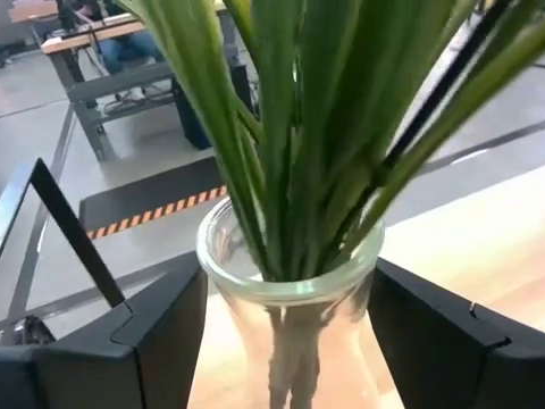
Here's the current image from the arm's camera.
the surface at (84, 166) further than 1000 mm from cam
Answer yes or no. yes
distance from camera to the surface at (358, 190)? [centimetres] 7.9 cm
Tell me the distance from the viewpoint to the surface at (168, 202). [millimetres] 2023 mm
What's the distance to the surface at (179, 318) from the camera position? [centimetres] 7.7 cm
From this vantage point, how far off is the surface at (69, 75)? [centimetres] 229.2 cm
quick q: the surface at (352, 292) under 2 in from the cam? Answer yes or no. no
